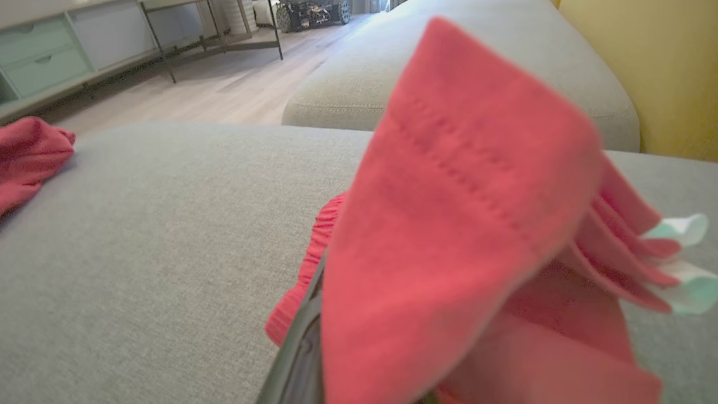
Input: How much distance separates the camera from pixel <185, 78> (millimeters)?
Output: 2042 millimeters
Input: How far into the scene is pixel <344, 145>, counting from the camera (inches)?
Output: 12.4 inches
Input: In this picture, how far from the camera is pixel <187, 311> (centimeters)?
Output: 16.4 centimeters
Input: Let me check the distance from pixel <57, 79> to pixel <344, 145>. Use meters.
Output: 2.197 meters
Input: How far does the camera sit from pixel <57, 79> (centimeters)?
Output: 163.4 centimeters
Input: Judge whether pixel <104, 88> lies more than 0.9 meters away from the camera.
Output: Yes
